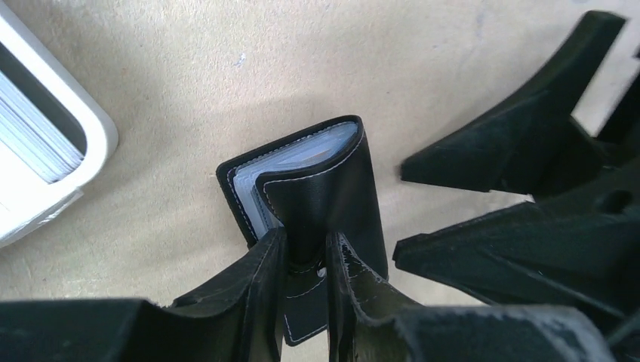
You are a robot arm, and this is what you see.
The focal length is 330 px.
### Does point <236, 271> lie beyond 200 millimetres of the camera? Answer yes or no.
no

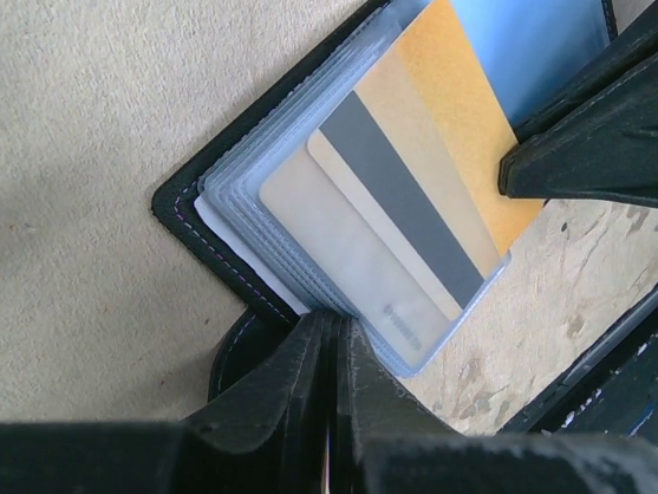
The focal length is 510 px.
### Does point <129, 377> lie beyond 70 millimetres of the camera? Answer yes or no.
yes

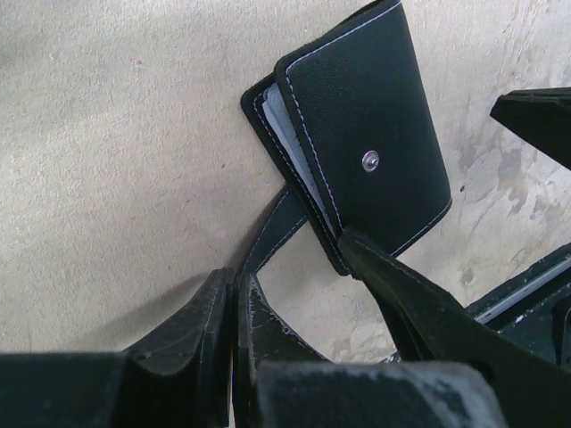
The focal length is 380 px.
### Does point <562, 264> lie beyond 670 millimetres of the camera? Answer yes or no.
no

